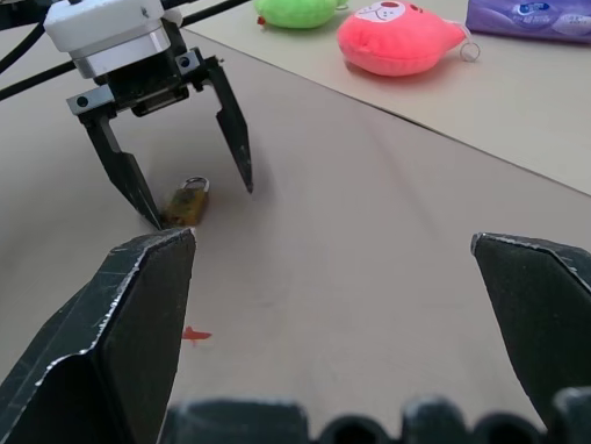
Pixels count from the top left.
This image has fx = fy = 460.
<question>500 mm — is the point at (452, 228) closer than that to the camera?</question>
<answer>yes</answer>
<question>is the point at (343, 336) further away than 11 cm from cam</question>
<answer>yes</answer>
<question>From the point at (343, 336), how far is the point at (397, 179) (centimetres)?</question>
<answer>~12.7 cm</answer>
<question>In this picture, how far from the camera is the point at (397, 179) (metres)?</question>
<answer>~0.302 m</answer>
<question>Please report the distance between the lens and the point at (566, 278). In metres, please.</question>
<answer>~0.071 m</answer>
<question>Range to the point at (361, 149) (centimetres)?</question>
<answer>~33.1 cm</answer>
